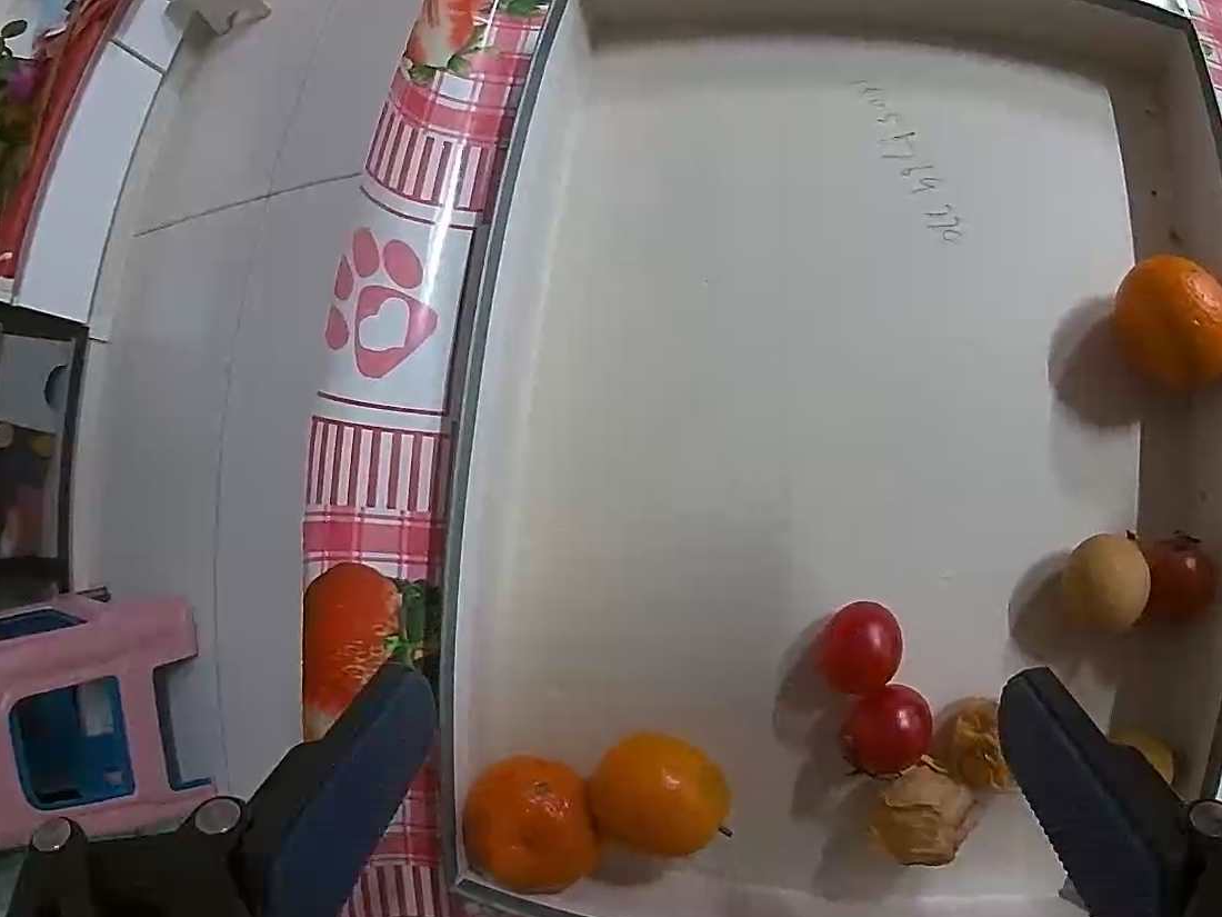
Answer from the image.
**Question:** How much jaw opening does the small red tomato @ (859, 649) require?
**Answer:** 0.9 inches

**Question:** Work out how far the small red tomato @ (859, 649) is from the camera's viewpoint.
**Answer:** 6.6 inches

